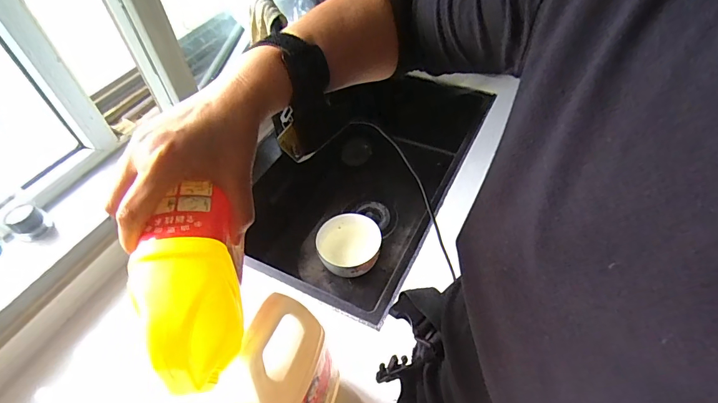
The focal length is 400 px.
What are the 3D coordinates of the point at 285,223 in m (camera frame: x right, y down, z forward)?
(-0.178, 0.052, 0.973)

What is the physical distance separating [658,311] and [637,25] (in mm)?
138

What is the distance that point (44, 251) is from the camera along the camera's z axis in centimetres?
66.1

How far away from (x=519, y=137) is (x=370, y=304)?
0.66 meters

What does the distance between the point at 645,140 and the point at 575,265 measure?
0.07m

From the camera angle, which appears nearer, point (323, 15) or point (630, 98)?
point (630, 98)

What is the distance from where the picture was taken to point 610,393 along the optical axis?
197 mm

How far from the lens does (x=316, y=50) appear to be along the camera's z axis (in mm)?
329

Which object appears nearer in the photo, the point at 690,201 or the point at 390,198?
the point at 690,201

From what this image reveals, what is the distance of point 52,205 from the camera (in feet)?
2.27

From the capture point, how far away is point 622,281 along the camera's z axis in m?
0.20

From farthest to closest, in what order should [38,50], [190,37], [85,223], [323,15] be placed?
[190,37] > [85,223] > [38,50] > [323,15]

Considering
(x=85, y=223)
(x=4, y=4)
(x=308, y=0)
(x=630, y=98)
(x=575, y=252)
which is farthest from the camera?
(x=308, y=0)

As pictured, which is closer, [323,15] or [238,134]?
[238,134]

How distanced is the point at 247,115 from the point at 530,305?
0.780 feet

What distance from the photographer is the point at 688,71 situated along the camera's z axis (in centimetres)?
17.5

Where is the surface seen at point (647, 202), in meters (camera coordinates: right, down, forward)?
(0.133, 0.000, 0.185)

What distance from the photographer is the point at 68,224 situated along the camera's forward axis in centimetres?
70.3

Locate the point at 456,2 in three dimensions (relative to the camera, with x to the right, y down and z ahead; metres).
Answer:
(0.076, -0.155, 0.314)

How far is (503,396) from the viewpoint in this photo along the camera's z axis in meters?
0.26

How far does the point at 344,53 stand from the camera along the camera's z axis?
0.34 m

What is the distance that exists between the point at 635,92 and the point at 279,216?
83.0cm

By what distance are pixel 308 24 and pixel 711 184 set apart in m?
0.29
